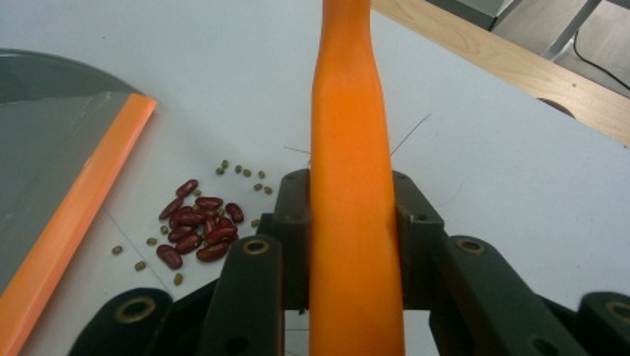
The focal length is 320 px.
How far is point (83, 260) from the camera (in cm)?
17.3
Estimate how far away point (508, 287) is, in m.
0.06
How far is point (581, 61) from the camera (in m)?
1.42
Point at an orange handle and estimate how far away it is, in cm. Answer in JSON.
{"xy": [355, 303], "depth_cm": 7.5}
